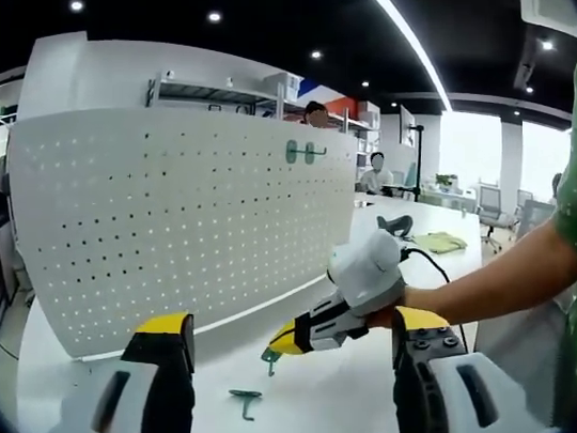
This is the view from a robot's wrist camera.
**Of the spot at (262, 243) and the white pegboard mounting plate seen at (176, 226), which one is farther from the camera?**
Farther: the spot at (262, 243)

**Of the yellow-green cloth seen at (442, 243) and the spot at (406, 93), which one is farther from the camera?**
Farther: the spot at (406, 93)

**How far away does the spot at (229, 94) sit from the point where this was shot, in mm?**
Around 2293 mm.

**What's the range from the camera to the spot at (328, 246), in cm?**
Close to 57.1 cm.

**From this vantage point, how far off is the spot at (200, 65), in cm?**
Approximately 226.9 cm.

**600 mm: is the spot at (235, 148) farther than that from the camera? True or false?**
False

